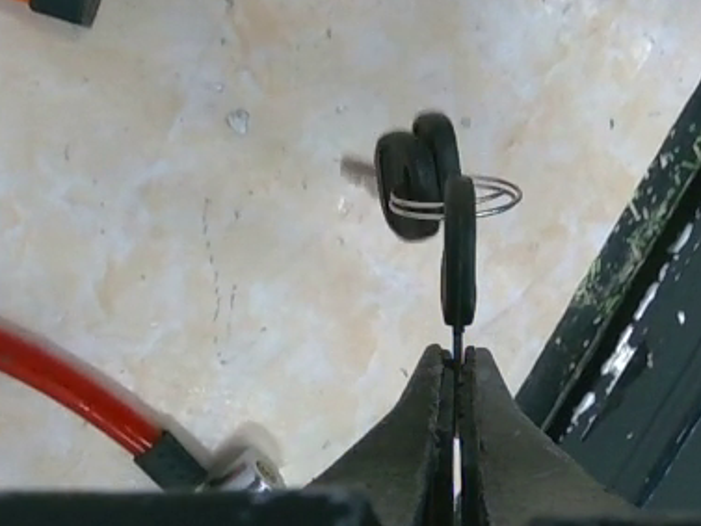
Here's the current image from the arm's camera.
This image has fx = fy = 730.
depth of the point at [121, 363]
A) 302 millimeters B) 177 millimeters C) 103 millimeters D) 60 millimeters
A
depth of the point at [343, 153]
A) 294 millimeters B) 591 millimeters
A
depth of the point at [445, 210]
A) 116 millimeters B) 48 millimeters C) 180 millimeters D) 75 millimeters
A
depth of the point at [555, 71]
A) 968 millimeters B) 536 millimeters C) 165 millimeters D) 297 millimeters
D
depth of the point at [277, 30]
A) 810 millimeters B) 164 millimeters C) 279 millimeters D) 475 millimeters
C
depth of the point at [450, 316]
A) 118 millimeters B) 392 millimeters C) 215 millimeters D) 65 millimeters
A
